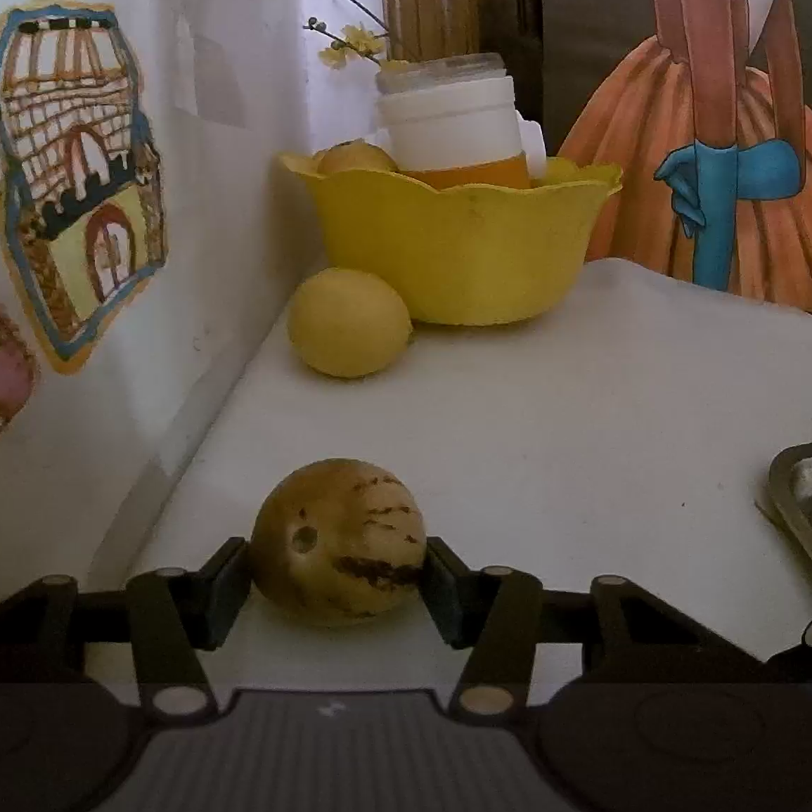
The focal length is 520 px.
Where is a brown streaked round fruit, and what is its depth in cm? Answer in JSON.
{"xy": [339, 544], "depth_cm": 13.1}
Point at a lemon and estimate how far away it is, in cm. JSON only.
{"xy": [348, 323], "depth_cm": 24.2}
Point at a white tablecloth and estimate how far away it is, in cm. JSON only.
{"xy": [575, 414], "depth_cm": 23.5}
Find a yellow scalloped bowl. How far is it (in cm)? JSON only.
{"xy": [452, 245], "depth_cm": 24.9}
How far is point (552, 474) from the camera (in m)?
0.202
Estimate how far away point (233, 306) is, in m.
0.247
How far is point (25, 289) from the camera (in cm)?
10.7
